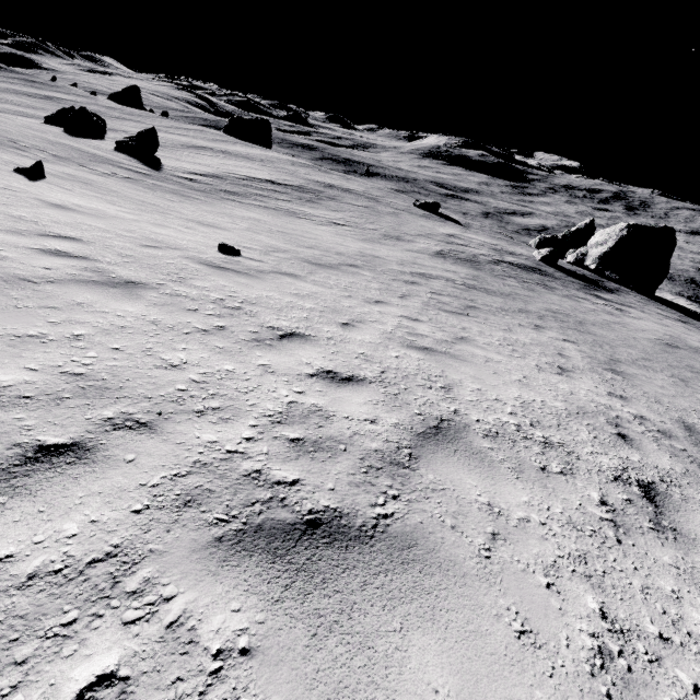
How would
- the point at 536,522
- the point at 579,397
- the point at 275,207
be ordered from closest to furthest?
the point at 536,522 → the point at 579,397 → the point at 275,207

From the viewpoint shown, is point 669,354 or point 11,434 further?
point 669,354

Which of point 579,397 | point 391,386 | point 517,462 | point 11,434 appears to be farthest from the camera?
point 579,397

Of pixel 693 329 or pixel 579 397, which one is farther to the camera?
pixel 693 329

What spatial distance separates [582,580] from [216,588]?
2.15 meters

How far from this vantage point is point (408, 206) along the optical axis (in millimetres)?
40000

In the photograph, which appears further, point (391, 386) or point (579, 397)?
point (579, 397)

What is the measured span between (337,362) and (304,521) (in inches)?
91.4

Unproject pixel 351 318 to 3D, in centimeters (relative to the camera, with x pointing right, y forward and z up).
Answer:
(3, 604, 54)

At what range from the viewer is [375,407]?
3.32 meters

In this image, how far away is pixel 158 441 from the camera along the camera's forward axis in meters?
2.06

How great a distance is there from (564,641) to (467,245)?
88.0ft

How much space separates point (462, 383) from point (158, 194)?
611 inches

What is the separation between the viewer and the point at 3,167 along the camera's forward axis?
31.9 feet

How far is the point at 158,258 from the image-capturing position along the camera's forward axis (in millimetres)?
5891

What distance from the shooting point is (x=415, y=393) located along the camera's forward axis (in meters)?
3.90

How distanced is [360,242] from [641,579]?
16.8 meters

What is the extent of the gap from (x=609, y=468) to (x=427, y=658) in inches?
129

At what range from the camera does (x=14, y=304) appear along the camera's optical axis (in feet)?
10.0

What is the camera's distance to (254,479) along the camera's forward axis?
203cm

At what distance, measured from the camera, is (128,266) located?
502 cm

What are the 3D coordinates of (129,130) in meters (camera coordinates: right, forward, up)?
(-31.76, 50.44, 31.60)

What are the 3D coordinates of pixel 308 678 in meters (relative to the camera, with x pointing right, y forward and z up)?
(-0.15, 1.24, -1.17)
